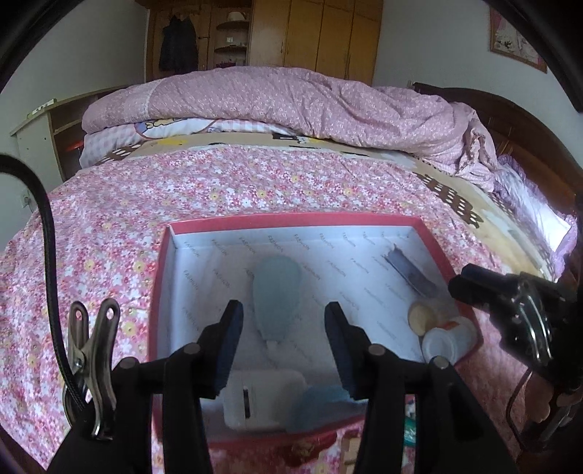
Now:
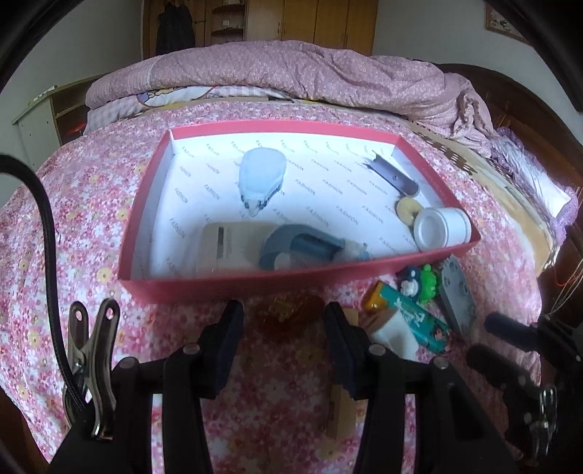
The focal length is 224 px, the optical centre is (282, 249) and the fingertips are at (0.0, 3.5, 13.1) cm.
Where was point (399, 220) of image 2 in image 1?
[411, 331]
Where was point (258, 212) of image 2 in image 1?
[277, 349]
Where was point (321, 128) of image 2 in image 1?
[337, 218]
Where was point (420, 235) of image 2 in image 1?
[428, 352]
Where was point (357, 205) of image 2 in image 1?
[372, 321]
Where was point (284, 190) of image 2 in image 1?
[301, 314]
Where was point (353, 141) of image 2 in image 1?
[370, 228]
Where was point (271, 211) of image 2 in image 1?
[289, 344]
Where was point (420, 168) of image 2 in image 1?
[435, 259]
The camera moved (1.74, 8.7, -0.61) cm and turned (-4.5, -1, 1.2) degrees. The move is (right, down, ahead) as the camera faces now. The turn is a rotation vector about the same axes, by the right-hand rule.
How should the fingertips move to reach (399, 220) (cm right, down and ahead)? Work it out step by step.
Match in image 1: (411, 331)
Lens distortion: too large to triangulate
Estimated depth ≈ 18.5 cm
Right of the camera ≈ 10.9 cm
Down from the camera ≈ -2.6 cm
From the fingertips = (right, down, depth) − fingertips = (10.9, -2.6, 18.5) − (0.0, 3.5, 13.1) = (10.9, -6.1, 5.4) cm
Would the fingertips close on that exact spot? no
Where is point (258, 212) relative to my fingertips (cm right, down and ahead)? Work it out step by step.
Match in image 1: (277, 349)
Lens distortion: small
With the camera's turn undone = (277, 349) rotated by (4.5, 1, -1.2) degrees = (283, 329)
Shift in y = 329 − 212 = 117 px
Pixels from centre = 329 − 249 = 80 px
Depth = (focal length × move down − pixels from centre × move ahead) ÷ shift = (224 × 8.7 − 80 × (-0.61)) ÷ 117 = (1948.8 − (-48.8)) ÷ 117 = 1997.6 ÷ 117 = 17.1 cm
Right of the camera = (x − centre x) × depth ÷ focal length = (258 − 282) × 17.1 ÷ 224 = -1.8 cm
Down from the camera = (y − centre y) × depth ÷ focal length = (212 − 249) × 17.1 ÷ 224 = -2.8 cm
From the fingertips = (right, down, depth) − fingertips = (-1.8, -2.8, 17.1) − (0.0, 3.5, 13.1) = (-1.8, -6.3, 4.0) cm
Would the fingertips close on that exact spot? no
